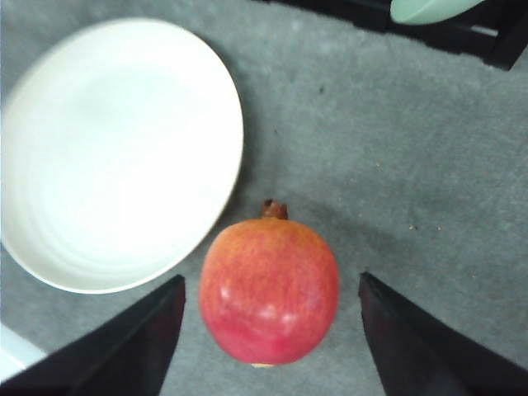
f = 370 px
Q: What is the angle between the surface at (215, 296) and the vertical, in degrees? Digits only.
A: 61
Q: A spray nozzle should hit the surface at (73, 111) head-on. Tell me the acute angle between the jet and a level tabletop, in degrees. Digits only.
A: 73
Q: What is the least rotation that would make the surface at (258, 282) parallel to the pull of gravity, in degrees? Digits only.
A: 78
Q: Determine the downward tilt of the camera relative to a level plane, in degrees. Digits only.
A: 72
